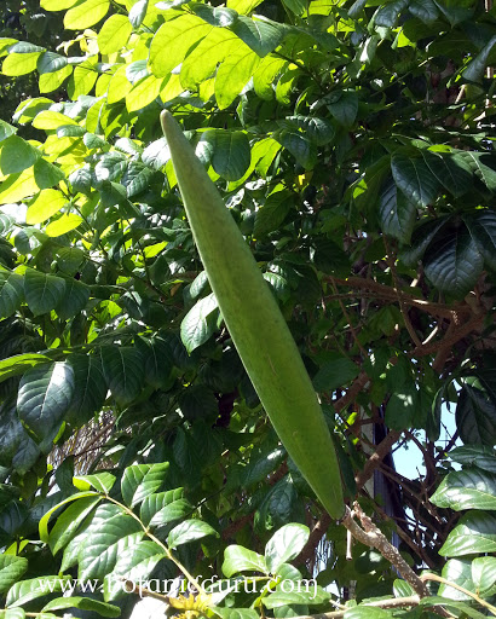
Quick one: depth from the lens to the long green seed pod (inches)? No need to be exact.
Around 24 in.
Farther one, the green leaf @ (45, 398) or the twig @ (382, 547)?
I'd go with the green leaf.
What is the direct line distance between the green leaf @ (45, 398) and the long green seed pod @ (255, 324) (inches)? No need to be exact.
Approximately 16 in.
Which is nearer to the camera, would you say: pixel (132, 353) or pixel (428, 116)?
Pixel (132, 353) is nearer.
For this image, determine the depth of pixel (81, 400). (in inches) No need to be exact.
About 40 in from the camera.
